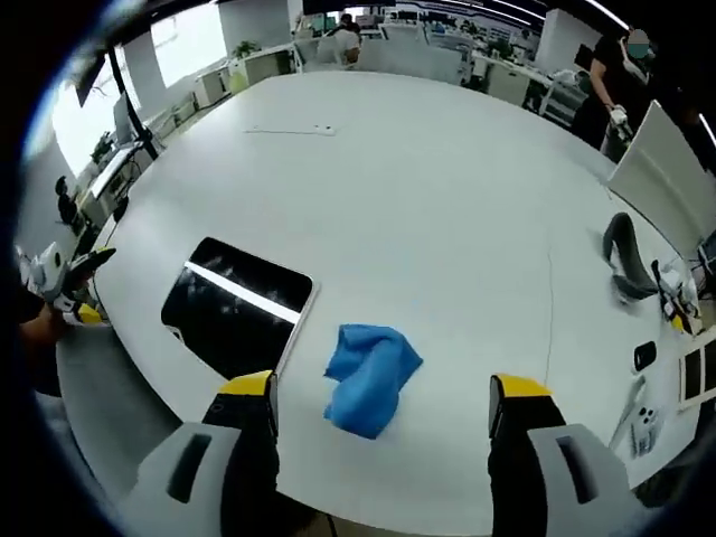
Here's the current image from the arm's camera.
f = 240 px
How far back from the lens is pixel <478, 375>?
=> around 22.8 centimeters
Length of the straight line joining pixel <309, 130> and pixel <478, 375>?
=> around 57.0 centimeters
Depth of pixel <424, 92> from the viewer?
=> around 61.5 centimeters
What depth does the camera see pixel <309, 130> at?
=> around 46.4 centimeters
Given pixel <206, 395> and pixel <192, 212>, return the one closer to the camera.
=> pixel <206, 395>
